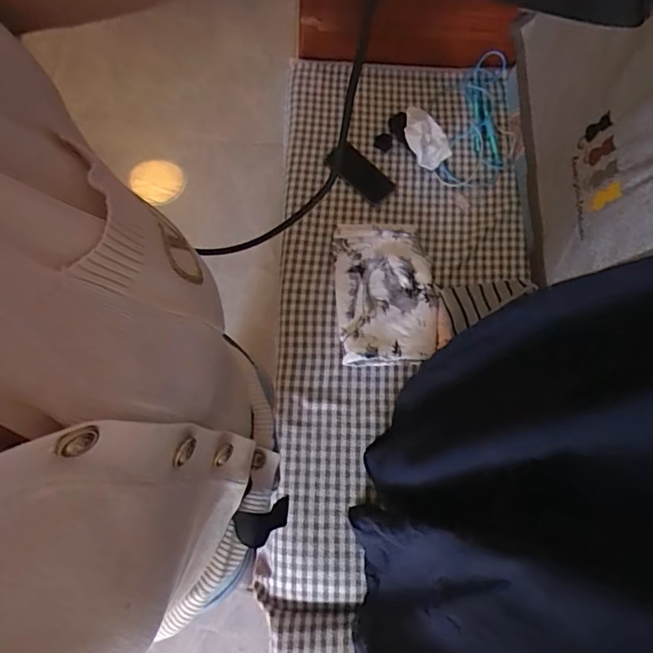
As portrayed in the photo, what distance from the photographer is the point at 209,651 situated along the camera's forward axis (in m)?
1.22

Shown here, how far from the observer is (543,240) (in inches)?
42.12

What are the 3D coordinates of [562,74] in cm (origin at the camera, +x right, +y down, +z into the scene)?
(49.1, -52.4, 106.6)

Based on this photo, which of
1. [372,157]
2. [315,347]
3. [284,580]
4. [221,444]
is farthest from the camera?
[372,157]

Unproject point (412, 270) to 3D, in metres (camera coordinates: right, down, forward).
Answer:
(0.177, -0.114, 1.046)

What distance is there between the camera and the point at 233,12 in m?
1.89

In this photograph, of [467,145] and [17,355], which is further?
[467,145]

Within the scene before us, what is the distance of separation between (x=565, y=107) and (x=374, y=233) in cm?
47.6

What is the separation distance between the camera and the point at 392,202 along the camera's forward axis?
1140 mm

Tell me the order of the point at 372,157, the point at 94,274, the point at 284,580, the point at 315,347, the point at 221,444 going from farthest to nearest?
1. the point at 372,157
2. the point at 315,347
3. the point at 284,580
4. the point at 221,444
5. the point at 94,274

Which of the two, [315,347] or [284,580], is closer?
[284,580]

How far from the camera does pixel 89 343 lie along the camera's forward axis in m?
0.22

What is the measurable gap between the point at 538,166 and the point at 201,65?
130.0cm

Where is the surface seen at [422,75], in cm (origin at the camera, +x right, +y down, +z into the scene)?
(23.7, -62.0, 126.4)

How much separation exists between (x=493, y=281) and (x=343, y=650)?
0.75 meters

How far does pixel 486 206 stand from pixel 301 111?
49.8cm

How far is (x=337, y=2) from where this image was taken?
115.9 cm

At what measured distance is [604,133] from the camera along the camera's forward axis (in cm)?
93.4

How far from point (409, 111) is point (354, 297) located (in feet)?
1.58

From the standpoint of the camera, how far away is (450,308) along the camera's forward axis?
1.01m

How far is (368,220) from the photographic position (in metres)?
1.12

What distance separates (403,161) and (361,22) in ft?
1.09
